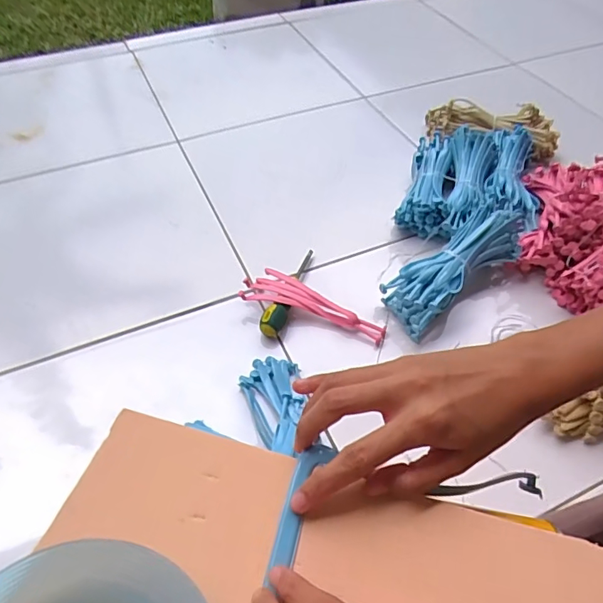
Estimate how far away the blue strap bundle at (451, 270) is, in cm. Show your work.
Edge pixels: (396, 319), (520, 212)
Real span ≈ 22.2 cm
Span in pixels = √((520 - 396)² + (319 - 212)²) = 164 px
Focal length ≈ 490 px
Depth = focal length · real span / span in pixels = 490 · 22.2 / 164 = 66.3 cm
